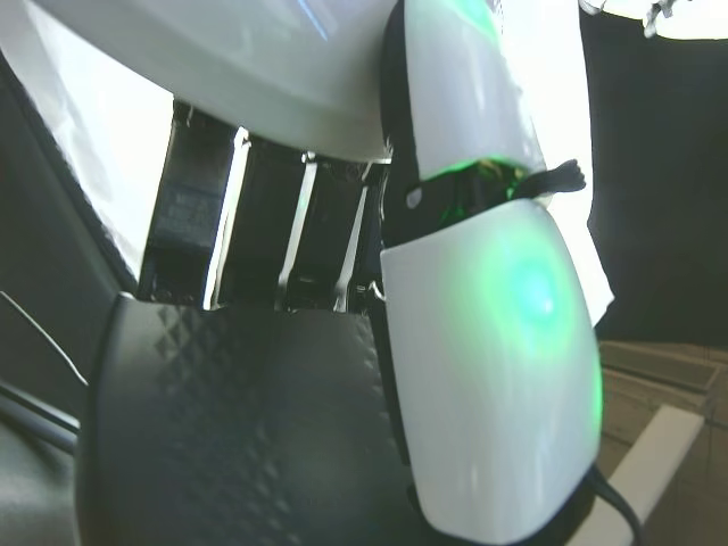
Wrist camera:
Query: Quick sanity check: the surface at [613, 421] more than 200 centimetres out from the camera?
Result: Yes
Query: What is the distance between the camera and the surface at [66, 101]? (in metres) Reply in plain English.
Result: Along the camera's viewing axis, the surface at [66, 101] is 0.391 metres out.
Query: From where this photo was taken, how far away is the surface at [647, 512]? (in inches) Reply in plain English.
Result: In camera coordinates, the surface at [647, 512] has a depth of 69.1 inches.
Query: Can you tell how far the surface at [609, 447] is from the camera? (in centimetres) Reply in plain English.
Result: The camera sees the surface at [609, 447] at a depth of 255.2 centimetres.
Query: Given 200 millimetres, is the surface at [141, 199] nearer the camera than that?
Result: No
